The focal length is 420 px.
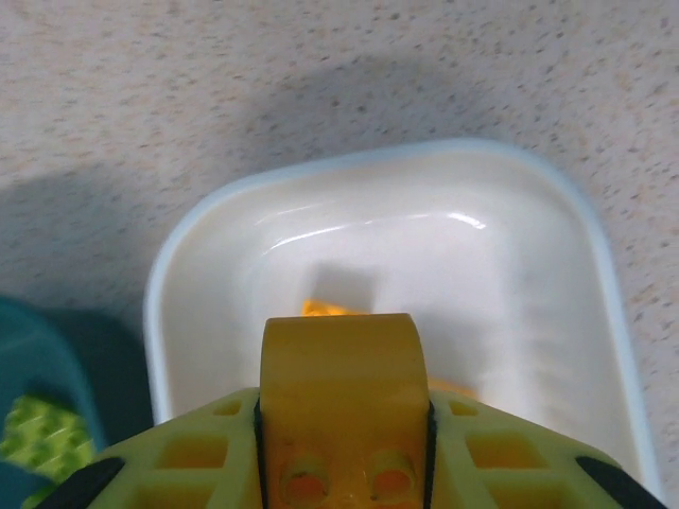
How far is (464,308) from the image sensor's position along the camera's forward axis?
20.0 cm

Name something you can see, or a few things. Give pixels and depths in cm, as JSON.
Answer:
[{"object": "yellow-orange lego", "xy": [340, 362], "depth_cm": 7.6}]

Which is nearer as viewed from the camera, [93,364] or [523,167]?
[523,167]

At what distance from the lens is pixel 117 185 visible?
0.733ft

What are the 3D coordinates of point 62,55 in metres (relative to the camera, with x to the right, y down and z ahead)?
(-0.156, -0.114, 0.230)

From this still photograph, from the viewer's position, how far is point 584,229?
0.460ft

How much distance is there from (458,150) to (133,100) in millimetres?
181

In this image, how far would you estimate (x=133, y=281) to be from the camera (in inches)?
8.67

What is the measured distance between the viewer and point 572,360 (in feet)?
0.544

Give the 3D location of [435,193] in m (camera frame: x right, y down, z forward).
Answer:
(0.043, -0.030, 0.189)

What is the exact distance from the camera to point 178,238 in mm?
151

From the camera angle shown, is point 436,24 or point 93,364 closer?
point 93,364

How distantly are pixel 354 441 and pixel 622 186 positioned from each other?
0.198 meters

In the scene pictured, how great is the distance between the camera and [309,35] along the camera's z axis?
218mm

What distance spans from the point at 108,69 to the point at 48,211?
85mm

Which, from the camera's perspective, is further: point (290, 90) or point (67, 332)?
point (290, 90)

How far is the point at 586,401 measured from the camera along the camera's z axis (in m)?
0.160

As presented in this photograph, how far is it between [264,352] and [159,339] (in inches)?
3.51
